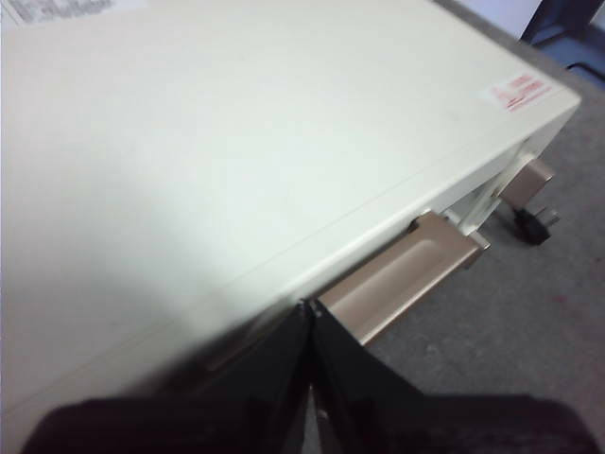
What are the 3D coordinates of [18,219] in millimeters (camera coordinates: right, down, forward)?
(-106, -3, 157)

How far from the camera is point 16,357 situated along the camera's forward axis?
127 millimetres

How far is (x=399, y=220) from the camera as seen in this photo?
0.182 m

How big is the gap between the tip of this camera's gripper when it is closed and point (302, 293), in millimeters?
38

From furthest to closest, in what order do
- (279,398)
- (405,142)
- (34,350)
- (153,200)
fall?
(405,142), (153,200), (34,350), (279,398)

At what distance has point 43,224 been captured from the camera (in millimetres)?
157

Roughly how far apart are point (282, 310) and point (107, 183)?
0.086m

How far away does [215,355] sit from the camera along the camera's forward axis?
14.7 cm

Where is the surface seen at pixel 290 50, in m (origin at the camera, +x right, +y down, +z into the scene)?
(-0.011, -0.102, 0.248)

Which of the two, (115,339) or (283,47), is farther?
(283,47)

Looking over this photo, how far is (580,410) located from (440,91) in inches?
11.77

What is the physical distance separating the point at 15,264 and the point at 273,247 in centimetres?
8.8

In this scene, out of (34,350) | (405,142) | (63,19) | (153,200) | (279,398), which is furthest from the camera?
(63,19)

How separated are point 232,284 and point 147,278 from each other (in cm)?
2.8

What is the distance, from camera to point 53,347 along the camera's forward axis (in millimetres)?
130

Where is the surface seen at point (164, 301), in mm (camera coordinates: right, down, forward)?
(-48, 24, 142)

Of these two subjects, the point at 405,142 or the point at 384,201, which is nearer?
the point at 384,201

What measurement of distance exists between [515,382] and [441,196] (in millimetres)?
246

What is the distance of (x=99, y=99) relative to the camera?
0.203 metres

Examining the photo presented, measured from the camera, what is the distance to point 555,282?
17.38 inches

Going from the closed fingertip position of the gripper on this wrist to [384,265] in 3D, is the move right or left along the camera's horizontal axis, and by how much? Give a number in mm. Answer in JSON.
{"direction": "right", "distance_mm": 30}

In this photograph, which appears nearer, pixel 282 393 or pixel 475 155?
pixel 282 393

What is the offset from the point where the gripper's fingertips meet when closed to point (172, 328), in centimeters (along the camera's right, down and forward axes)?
(-4.5, 0.3, 1.4)

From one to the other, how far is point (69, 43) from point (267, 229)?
6.41 inches

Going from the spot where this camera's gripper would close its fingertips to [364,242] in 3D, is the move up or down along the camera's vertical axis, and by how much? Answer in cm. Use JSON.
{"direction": "up", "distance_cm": 2.4}

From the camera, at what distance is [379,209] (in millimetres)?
180

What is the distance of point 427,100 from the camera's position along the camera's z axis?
235 mm
